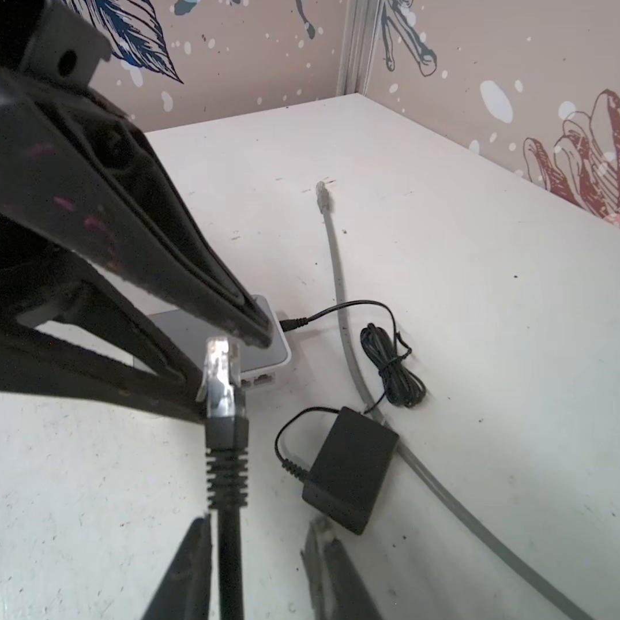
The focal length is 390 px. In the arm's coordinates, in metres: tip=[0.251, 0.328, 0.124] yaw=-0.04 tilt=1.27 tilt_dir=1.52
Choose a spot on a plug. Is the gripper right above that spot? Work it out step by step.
Plug: pixel (218, 367)
Where the gripper would land: (254, 545)
Offset right in the image ≈ -0.011 m
Offset up in the image ≈ 0.037 m
Image right, in the arm's axes = (cos(yaw), sin(yaw)) = (cos(-0.04), sin(-0.04)) = (0.999, -0.040)
Image up, in the arm's axes = (-sin(yaw), cos(yaw)) = (0.040, 0.999)
Move = offset right * image right + offset up * image up = -0.011 * (0.999, -0.040) + 0.037 * (0.040, 0.999) = (-0.010, 0.037) m
New position = tip + move = (0.251, 0.328) + (-0.010, 0.037) = (0.241, 0.365) m
Length of the move = sqrt((-0.010)^2 + 0.037^2) = 0.038 m
Lined up (within 0.02 m)? 0.038 >= 0.02, so no
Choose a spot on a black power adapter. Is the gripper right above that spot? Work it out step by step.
Black power adapter: pixel (349, 475)
Where the gripper would land: (254, 545)
Offset right in the image ≈ 0.052 m
Offset up in the image ≈ 0.056 m
Image right, in the arm's axes = (cos(yaw), sin(yaw)) = (cos(-0.04), sin(-0.04)) = (0.999, -0.040)
Image up, in the arm's axes = (-sin(yaw), cos(yaw)) = (0.040, 0.999)
Move = offset right * image right + offset up * image up = 0.052 * (0.999, -0.040) + 0.056 * (0.040, 0.999) = (0.054, 0.054) m
New position = tip + move = (0.251, 0.328) + (0.054, 0.054) = (0.305, 0.382) m
Length of the move = sqrt(0.054^2 + 0.054^2) = 0.076 m
Lined up (within 0.02 m)? 0.076 >= 0.02, so no
